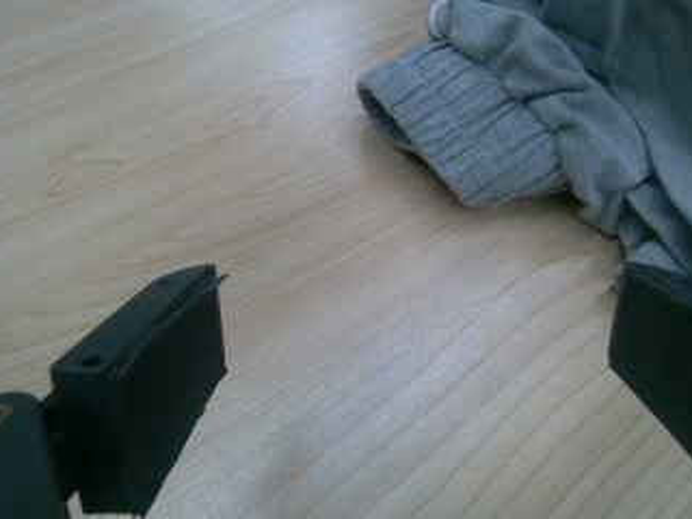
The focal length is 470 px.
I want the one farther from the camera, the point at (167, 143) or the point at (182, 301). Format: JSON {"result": "point at (167, 143)"}
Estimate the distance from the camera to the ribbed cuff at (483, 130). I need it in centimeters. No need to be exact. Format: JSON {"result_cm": 19}
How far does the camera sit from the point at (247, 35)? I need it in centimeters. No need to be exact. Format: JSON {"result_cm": 26}
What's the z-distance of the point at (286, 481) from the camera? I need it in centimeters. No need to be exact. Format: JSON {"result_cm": 14}
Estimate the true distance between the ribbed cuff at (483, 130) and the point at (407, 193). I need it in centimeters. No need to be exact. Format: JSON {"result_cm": 4}
